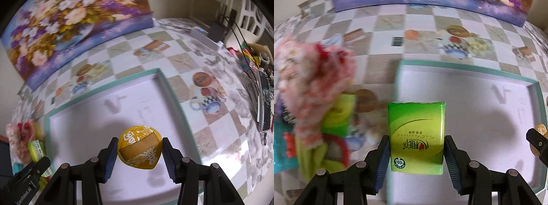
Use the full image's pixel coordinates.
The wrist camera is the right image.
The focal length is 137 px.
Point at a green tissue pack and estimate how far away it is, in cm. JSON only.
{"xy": [417, 138], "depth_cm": 10.5}
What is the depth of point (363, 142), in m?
0.188
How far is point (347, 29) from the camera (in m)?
0.255
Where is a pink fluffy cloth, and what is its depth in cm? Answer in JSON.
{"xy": [314, 85], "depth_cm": 13.5}
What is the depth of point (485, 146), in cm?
19.1
